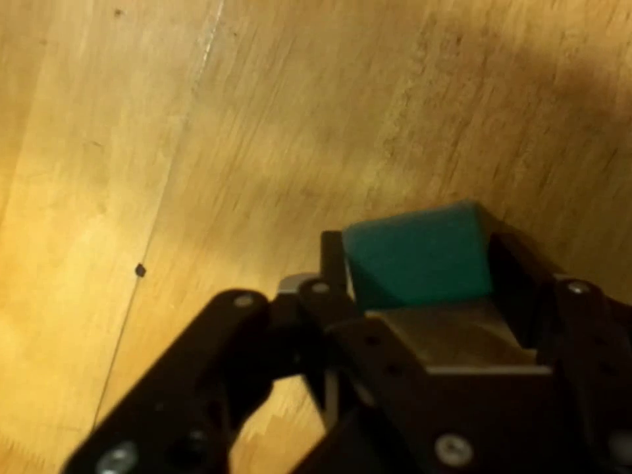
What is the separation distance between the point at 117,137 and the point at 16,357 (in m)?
0.126

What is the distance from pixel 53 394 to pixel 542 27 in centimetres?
27.3

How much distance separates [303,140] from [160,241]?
0.081m

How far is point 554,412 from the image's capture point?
3.18 inches

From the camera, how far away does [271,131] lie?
0.206m

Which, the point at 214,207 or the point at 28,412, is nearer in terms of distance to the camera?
the point at 214,207

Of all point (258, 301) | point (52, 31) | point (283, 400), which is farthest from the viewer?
point (52, 31)

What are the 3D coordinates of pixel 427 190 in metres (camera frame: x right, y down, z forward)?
(0.043, -0.018, 0.186)

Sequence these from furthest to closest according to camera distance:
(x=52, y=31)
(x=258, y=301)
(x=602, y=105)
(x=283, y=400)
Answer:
1. (x=52, y=31)
2. (x=283, y=400)
3. (x=602, y=105)
4. (x=258, y=301)

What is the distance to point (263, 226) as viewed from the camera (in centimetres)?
20.8

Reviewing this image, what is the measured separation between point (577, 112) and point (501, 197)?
39mm

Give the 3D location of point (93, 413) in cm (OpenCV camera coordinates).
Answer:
(-10.8, 8.6, 23.9)

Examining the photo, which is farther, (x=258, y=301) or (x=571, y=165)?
(x=571, y=165)

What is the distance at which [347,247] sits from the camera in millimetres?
149

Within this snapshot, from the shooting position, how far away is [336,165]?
0.647ft

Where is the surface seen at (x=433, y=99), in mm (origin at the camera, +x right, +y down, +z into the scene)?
(45, -53, 184)

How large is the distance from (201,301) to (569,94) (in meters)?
0.169

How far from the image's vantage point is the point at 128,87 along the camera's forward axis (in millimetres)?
228

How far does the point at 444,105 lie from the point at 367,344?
12.2 centimetres

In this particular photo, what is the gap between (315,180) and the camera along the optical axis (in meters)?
0.200

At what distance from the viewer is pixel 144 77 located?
0.738 ft

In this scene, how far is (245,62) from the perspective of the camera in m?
0.209
